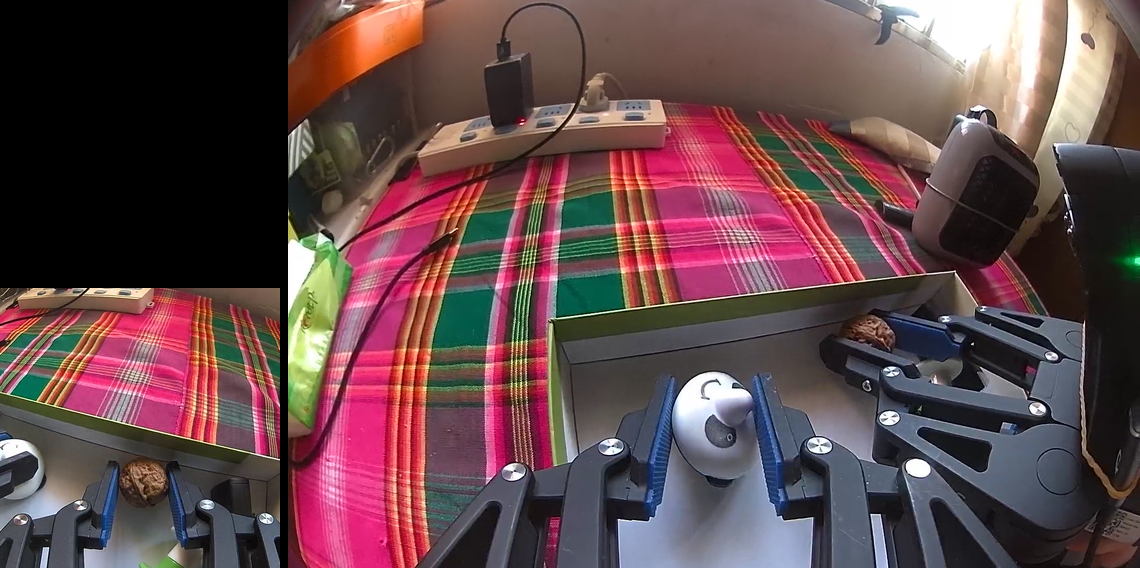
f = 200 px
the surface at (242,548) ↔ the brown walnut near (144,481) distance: 6.1 centimeters.
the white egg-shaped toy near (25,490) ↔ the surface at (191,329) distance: 25.6 centimeters.
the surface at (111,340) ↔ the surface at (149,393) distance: 9.2 centimeters.
